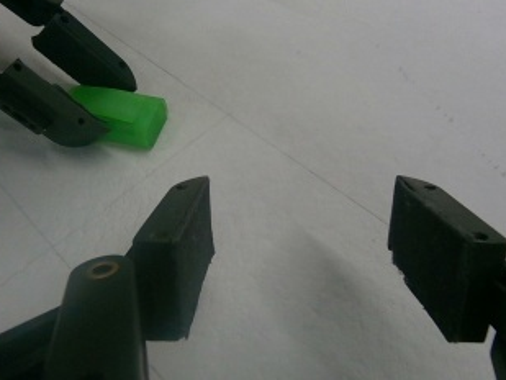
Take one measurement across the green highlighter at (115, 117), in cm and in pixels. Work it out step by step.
Real size: about 2.3 cm
Edges: (111, 142), (120, 90)
Size in pixels = sqrt((120 - 111)^2 + (142 - 90)^2) = 53 px
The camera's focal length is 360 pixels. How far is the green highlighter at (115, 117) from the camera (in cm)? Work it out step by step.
Depth = focal length * real size / size in pixels = 360 * 2.3 / 53 = 15.6 cm
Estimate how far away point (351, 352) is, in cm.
11.5
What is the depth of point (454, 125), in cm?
17.3
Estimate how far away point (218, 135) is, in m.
0.17
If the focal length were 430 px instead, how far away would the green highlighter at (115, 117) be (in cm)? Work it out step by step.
Depth = focal length * real size / size in pixels = 430 * 2.3 / 53 = 18.7 cm
